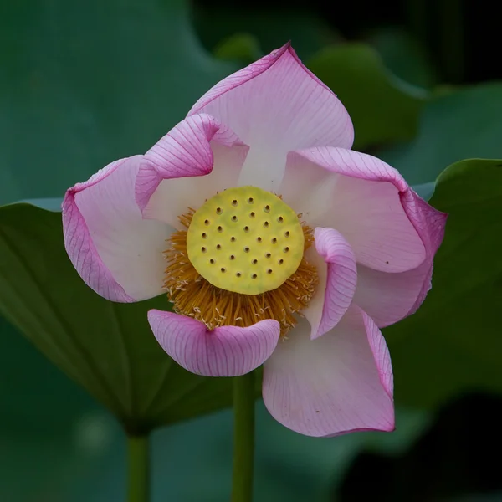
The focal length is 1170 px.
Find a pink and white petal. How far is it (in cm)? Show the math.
Location: (277, 114)
Edges: (198, 100), (352, 129)
Size in the image = √((352 - 198)² + (129 - 100)²) = 157 px
True size ≈ 7.2 cm
Depth = focal length · true size / size in the image = 1170 · 7.2 / 157 = 53.7 cm
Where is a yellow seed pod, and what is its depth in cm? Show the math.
Location: (245, 241)
Edges: (186, 235), (303, 247)
Size in the image = √((303 - 186)² + (247 - 235)²) = 118 px
True size ≈ 5.4 cm
Depth = focal length · true size / size in the image = 1170 · 5.4 / 118 = 53.5 cm
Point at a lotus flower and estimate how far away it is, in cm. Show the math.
Location: (263, 245)
Edges: (156, 145), (391, 366)
Size in the image = √((391 - 156)² + (366 - 145)²) = 323 px
True size ≈ 14.8 cm
Depth = focal length · true size / size in the image = 1170 · 14.8 / 323 = 53.6 cm
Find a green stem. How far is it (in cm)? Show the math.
Location: (138, 468)
Edges: (137, 436), (138, 501)
Size in the image = √((138 - 137)² + (501 - 436)²) = 65 px
True size ≈ 3.8 cm
Depth = focal length · true size / size in the image = 1170 · 3.8 / 65 = 68.4 cm
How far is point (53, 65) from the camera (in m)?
0.832
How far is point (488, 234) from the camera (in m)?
0.619
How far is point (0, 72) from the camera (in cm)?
79.0
